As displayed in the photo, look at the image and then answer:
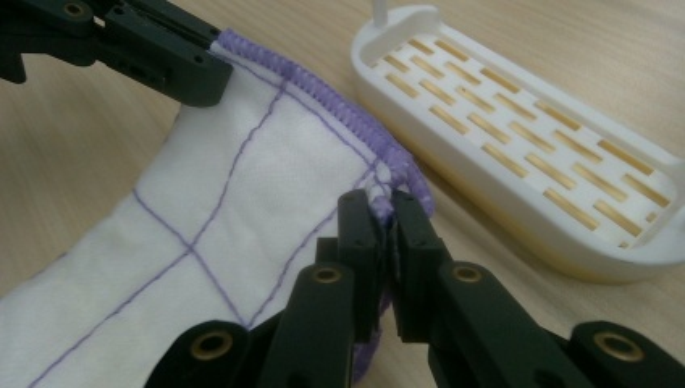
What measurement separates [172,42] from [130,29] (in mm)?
12

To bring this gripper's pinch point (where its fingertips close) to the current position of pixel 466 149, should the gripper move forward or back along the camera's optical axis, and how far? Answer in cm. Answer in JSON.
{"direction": "forward", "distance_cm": 2.9}

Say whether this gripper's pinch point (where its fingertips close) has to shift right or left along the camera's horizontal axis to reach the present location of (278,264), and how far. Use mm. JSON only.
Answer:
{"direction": "left", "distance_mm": 31}

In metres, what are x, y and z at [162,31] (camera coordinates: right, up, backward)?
(-0.060, 0.054, -0.117)

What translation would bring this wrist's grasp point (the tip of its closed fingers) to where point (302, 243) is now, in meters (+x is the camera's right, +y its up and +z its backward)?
(-0.022, -0.010, -0.004)

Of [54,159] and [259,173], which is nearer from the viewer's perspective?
[259,173]

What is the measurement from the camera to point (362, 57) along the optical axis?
0.177 metres

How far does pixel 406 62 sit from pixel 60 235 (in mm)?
197

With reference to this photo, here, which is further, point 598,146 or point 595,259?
point 598,146

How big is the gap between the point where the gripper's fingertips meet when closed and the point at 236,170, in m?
0.051

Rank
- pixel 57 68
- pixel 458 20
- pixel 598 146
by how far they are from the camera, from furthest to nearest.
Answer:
pixel 57 68
pixel 458 20
pixel 598 146

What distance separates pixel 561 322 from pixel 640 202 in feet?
0.182

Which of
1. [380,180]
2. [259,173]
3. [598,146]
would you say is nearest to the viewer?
[380,180]

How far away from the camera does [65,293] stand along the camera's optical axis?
15.8 cm

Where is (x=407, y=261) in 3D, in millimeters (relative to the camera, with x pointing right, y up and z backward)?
(14, -14, -73)

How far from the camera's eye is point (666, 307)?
12.6cm

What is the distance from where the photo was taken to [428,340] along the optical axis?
0.075 metres

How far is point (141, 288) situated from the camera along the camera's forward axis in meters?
0.155

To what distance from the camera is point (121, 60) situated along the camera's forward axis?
117mm

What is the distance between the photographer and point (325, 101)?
10.9 cm

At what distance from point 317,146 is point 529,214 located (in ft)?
0.267

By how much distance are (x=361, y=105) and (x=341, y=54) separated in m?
0.045

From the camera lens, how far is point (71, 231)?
174 mm

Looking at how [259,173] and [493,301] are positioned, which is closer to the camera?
[493,301]

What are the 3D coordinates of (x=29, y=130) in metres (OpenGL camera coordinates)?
(-0.191, 0.039, -0.213)

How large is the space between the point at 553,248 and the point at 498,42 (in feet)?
0.430

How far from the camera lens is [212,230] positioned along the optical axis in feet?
0.469
